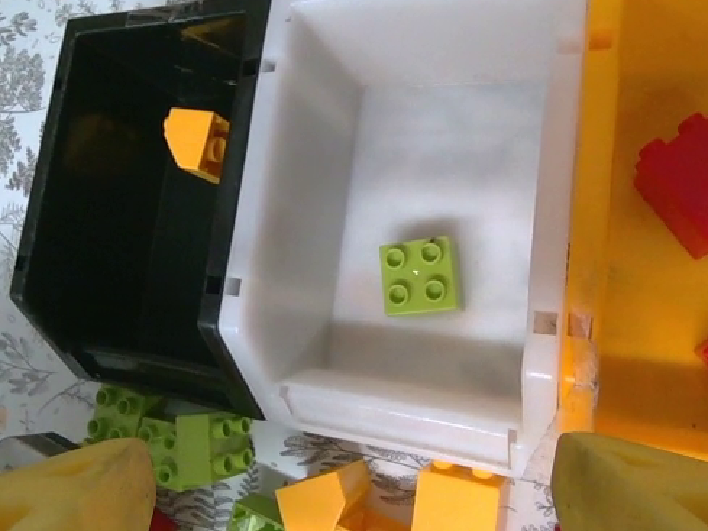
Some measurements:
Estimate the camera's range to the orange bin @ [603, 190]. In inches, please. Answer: It's roughly 6.6 in from the lens.
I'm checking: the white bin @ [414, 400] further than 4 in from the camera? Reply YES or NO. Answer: YES.
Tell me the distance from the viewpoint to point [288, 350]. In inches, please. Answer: I'd say 9.6 in.
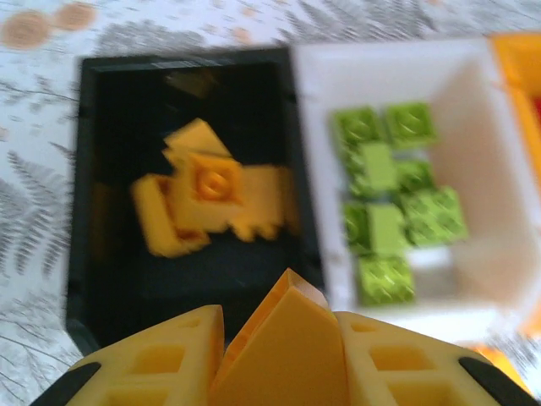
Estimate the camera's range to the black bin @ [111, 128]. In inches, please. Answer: It's roughly 7.5 in from the lens.
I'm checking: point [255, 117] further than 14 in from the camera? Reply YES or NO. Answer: NO.
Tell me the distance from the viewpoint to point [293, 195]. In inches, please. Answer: I'd say 6.7 in.
